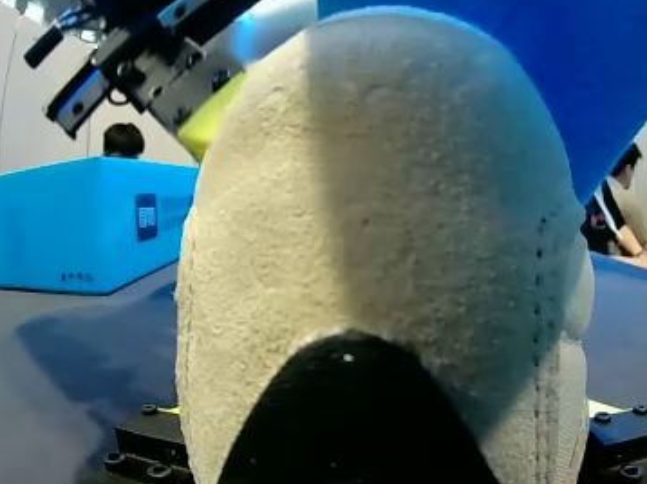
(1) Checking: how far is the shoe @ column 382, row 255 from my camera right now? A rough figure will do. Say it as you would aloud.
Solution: five centimetres
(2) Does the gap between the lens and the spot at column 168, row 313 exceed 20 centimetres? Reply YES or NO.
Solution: YES
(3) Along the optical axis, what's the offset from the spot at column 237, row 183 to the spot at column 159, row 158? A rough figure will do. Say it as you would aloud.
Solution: two hundred forty-nine centimetres
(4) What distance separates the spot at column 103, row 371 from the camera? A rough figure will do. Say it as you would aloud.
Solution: twenty centimetres
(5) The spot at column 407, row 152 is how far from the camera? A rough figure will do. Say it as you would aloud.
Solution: five centimetres
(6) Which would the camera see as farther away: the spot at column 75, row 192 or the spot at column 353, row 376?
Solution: the spot at column 75, row 192
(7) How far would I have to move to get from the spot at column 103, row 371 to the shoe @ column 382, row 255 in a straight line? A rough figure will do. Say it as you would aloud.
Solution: twenty-two centimetres
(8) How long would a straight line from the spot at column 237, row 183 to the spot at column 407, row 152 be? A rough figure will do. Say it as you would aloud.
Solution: three centimetres
